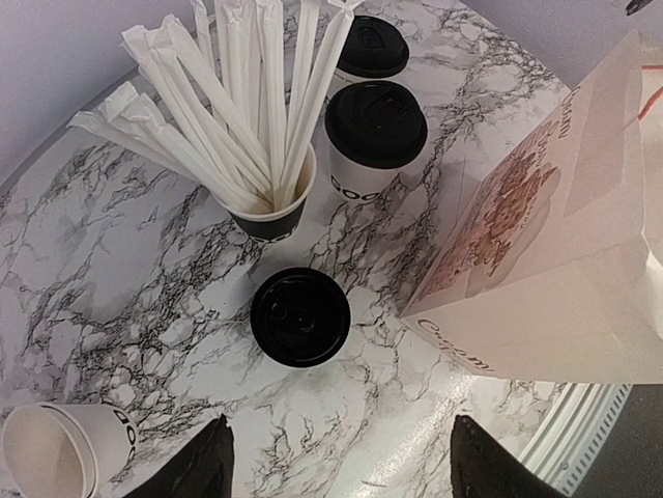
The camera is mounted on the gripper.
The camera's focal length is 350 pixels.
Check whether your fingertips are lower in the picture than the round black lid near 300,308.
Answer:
yes
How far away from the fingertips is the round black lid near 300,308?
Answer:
232 mm
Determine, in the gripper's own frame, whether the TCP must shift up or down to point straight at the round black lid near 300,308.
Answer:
down
